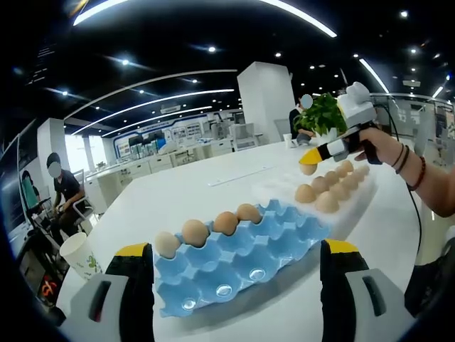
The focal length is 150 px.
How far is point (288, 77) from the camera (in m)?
3.37
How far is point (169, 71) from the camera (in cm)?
296.7
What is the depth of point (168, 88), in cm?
413.4
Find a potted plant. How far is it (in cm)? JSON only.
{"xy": [323, 119], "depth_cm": 70.2}
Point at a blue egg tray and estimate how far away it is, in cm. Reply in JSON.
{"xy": [207, 274], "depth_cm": 14.4}
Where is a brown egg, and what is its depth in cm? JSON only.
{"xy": [226, 221], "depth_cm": 21.9}
